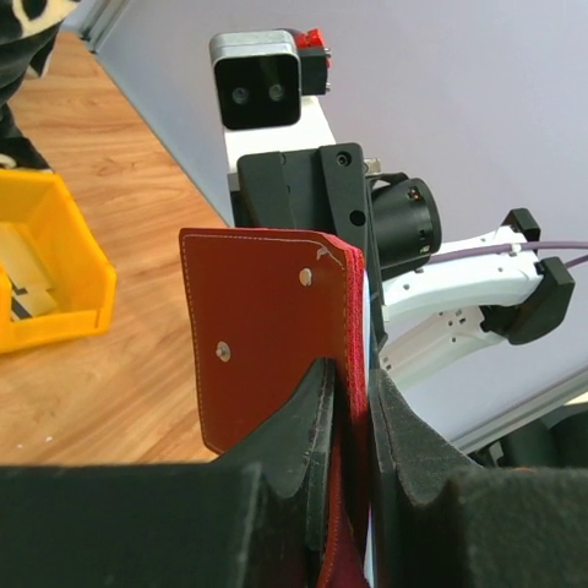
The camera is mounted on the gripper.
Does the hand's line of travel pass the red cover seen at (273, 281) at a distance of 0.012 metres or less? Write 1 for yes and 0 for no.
0
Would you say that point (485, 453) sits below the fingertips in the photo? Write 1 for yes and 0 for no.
1
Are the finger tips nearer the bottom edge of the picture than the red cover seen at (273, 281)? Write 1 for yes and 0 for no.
1
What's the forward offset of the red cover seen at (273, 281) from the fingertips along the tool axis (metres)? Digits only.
0.013
